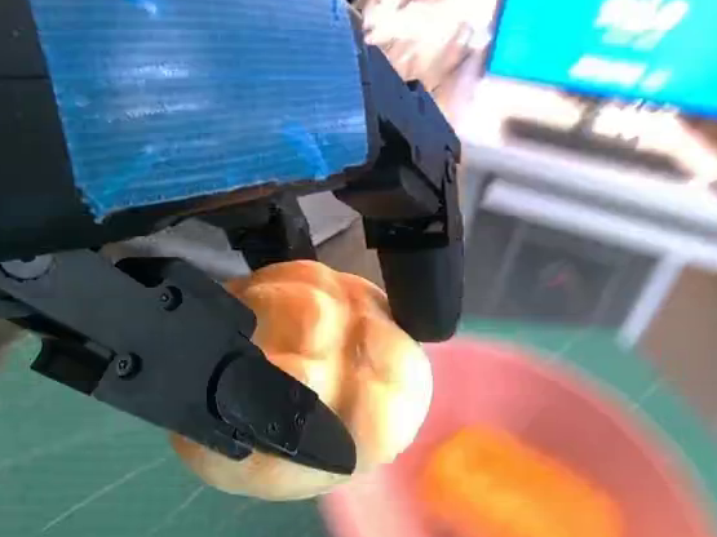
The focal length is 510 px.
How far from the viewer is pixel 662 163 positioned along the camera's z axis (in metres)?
1.061

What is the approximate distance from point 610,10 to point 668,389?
84.7 cm

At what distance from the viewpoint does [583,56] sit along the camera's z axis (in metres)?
1.042

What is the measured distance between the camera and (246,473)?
4.75 inches

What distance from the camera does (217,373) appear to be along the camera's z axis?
88mm

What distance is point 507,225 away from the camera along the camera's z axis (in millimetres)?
1385

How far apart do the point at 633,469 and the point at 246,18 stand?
32.3 cm

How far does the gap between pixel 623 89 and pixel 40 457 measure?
1.181m

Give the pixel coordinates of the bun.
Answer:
(322, 386)

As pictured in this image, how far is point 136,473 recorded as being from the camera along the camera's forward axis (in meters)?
0.308

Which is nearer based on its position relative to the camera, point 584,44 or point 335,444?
point 335,444

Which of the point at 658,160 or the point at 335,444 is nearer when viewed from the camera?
the point at 335,444

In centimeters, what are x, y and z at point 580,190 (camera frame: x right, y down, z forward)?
(45.2, -15.9, 101.4)

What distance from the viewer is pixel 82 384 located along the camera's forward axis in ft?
0.244

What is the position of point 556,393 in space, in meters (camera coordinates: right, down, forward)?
(0.130, 0.082, 0.331)

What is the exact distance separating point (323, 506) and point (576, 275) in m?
1.244

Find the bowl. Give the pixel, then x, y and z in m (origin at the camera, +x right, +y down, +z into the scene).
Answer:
(578,412), at (0.141, 0.093, 0.323)

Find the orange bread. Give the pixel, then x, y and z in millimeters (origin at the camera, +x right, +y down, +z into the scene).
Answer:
[519, 510], at (88, 131, 273)

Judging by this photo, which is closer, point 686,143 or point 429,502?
point 429,502

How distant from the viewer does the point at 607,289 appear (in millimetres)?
1368
